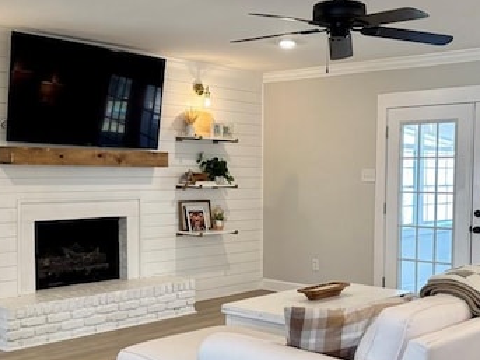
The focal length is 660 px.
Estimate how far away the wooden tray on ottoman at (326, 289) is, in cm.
412.5
